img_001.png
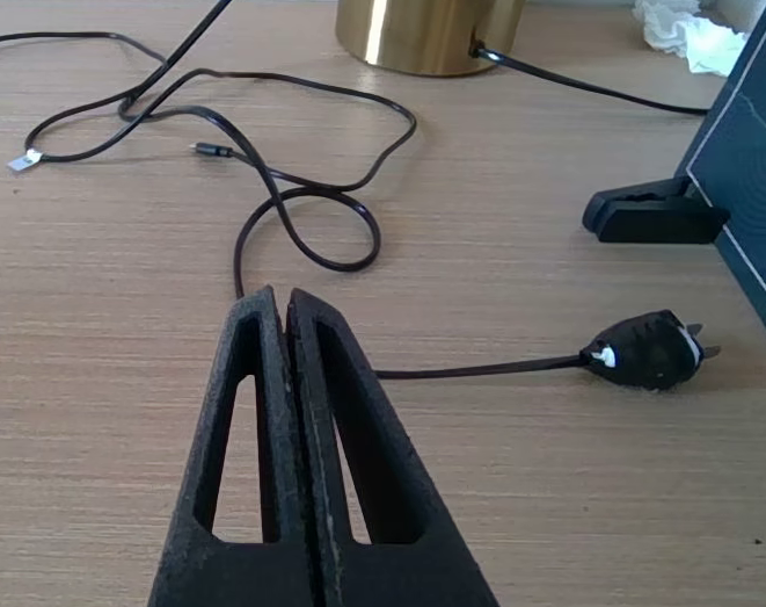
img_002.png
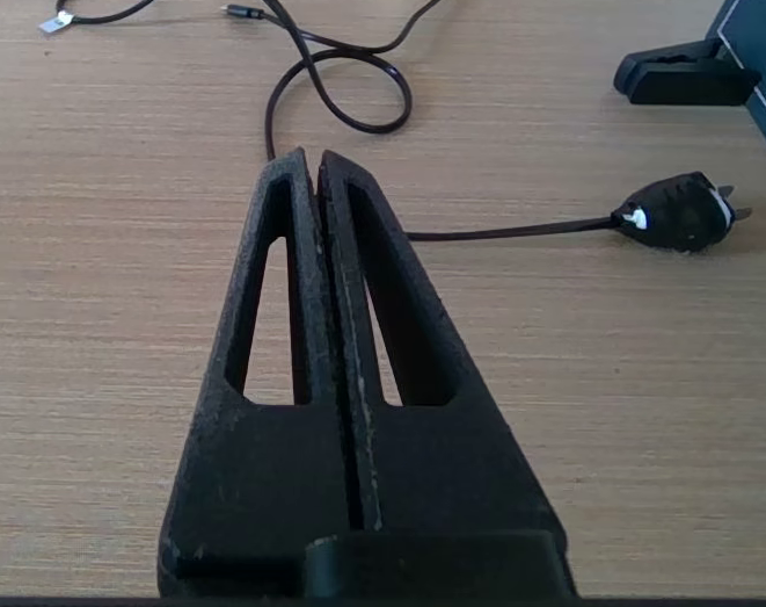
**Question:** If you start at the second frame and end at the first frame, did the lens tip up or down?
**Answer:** up

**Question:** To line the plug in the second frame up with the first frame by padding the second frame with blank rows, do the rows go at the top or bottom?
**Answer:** top

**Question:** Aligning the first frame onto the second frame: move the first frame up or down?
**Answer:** up

